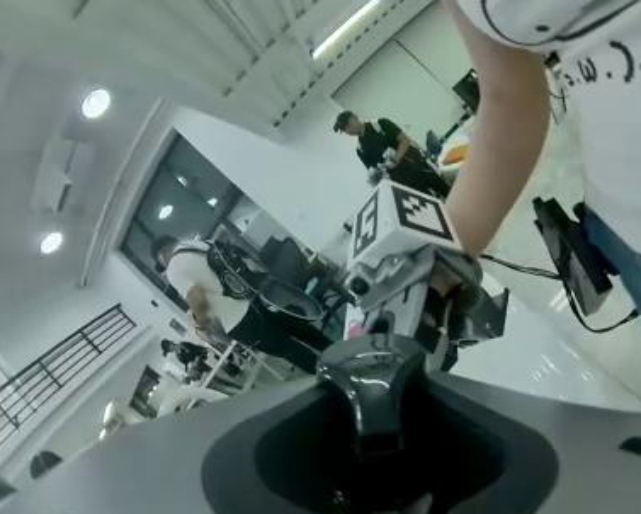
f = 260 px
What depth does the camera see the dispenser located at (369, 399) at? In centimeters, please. 8.3 cm.
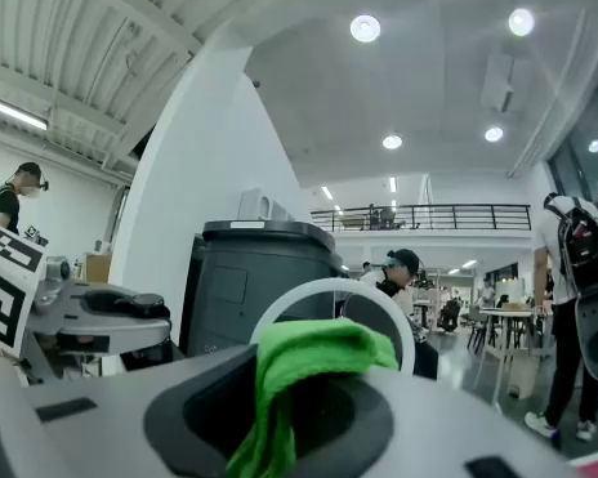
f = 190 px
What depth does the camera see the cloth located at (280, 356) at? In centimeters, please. 7.3 cm.
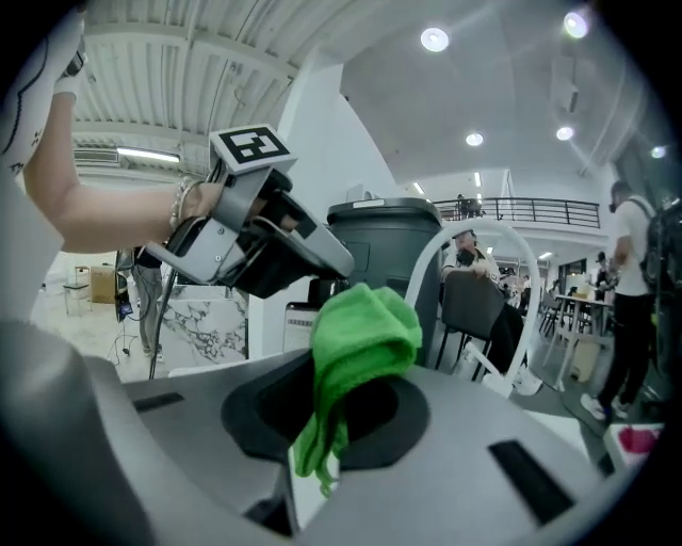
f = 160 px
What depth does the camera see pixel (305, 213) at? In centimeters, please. 13.4 cm.
